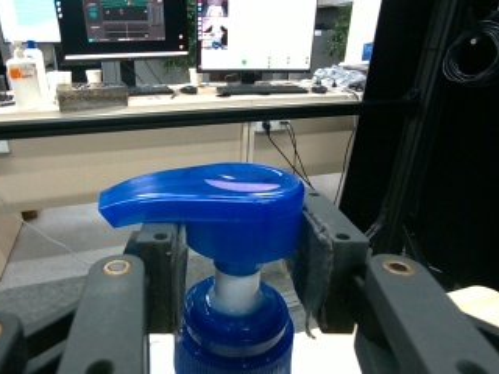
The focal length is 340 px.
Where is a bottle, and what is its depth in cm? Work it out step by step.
Location: (22, 66)
Opposite edges: (10, 78), (36, 73)
Apparent span = √((36 - 10)² + (78 - 73)²) = 26 px
True span ≈ 8.8 cm
Distance = focal length × true span / apparent span = 340 × 8.8 / 26 = 115.1 cm
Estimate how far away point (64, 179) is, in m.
1.403
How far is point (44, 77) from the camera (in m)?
1.360
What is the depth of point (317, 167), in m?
1.705
